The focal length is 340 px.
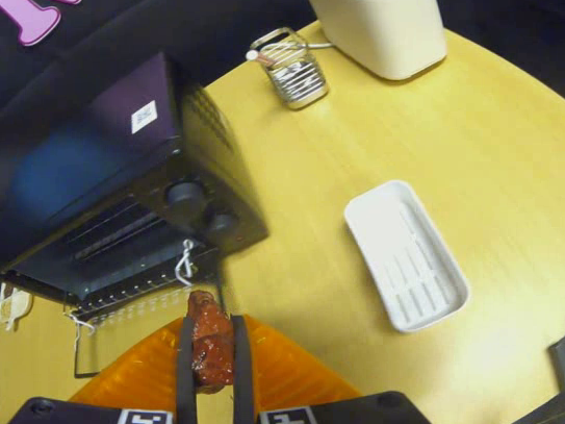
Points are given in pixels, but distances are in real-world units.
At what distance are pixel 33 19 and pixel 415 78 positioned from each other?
0.74 m

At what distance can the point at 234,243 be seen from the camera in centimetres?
37.5

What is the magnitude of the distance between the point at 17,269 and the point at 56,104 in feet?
1.69

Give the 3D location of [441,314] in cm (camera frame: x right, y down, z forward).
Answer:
(14.8, 10.5, 27.2)

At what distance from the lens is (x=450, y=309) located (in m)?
0.27

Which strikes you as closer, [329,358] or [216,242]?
[329,358]

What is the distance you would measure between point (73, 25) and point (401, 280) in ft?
2.55

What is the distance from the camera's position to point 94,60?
1.948ft

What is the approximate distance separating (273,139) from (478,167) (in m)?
0.29

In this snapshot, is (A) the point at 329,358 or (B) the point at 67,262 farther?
(B) the point at 67,262

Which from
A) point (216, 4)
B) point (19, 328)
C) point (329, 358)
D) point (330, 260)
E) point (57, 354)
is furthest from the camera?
point (216, 4)

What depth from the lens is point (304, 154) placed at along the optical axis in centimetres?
45.3

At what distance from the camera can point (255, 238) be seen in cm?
38.3

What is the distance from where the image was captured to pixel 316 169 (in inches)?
16.96

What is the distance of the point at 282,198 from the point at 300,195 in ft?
0.08

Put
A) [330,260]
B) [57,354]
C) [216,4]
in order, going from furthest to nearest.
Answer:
1. [216,4]
2. [57,354]
3. [330,260]

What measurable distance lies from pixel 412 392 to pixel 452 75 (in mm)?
441

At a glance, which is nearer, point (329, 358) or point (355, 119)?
point (329, 358)

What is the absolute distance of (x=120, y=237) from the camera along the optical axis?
44.4 centimetres

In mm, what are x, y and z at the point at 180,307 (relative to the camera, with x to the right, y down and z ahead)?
(-121, 140, 398)

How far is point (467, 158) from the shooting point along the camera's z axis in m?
0.34

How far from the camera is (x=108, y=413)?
60mm

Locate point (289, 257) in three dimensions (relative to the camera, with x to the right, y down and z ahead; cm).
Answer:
(0.9, 5.9, 38.1)
